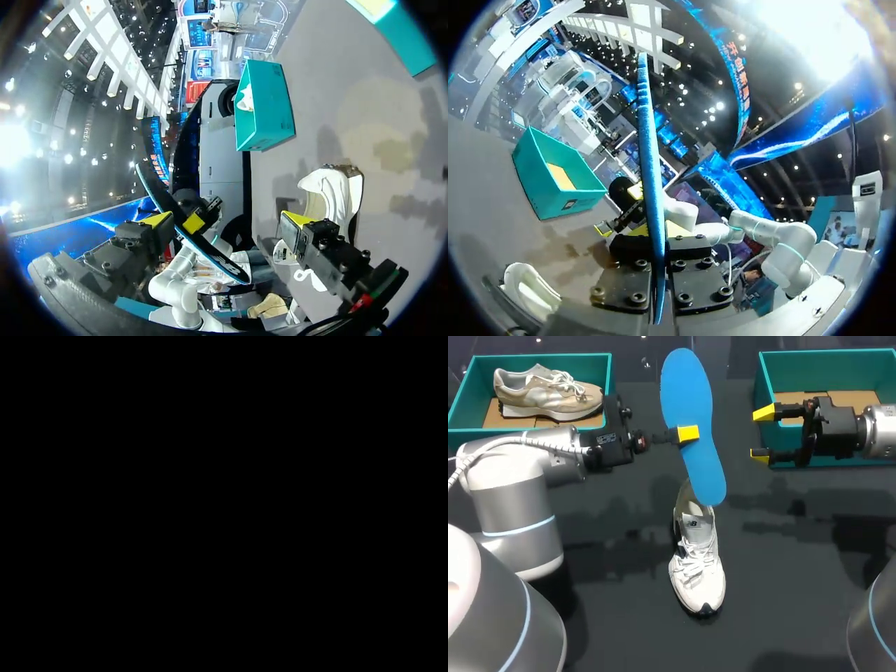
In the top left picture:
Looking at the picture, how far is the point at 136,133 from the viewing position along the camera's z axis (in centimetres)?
587.4

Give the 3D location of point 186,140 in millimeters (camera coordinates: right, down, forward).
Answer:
(-781, -406, 2768)

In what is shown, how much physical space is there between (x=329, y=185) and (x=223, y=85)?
318.5 centimetres

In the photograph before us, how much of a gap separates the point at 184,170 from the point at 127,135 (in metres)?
4.496

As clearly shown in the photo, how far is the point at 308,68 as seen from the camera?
0.315 m

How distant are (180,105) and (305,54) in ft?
22.826

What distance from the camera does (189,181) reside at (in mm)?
2778

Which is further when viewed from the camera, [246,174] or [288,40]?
[246,174]

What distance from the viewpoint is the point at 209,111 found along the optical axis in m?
2.775

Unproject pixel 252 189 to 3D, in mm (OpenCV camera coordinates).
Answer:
(182, 196, 1019)

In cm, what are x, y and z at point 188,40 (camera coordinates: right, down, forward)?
(-188.9, -591.4, 532.4)

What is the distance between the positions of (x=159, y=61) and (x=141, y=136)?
13.192 feet

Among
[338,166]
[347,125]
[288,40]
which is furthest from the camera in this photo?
[288,40]

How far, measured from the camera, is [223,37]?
168.68 inches

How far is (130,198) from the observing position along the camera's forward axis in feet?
18.087

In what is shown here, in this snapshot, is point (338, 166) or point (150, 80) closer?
point (338, 166)

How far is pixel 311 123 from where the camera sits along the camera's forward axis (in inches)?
13.96

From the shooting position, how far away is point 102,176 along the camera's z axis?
158.96 inches

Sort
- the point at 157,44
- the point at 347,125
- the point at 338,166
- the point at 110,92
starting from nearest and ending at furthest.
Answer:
the point at 347,125 < the point at 338,166 < the point at 110,92 < the point at 157,44

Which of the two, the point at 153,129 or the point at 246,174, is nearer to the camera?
the point at 246,174

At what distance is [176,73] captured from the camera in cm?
642.6

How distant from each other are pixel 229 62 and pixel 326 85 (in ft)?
21.717

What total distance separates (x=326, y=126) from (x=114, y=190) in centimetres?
652.8
